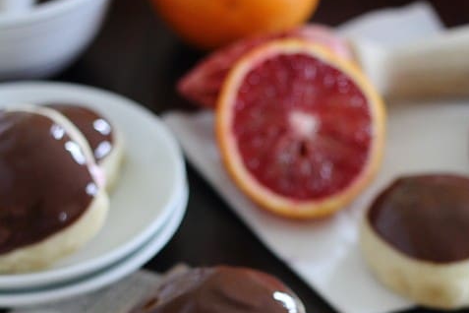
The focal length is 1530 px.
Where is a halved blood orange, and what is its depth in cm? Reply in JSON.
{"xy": [299, 128], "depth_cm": 63.8}
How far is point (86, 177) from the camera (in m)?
0.561
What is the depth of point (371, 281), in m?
0.600
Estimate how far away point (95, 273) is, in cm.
57.1
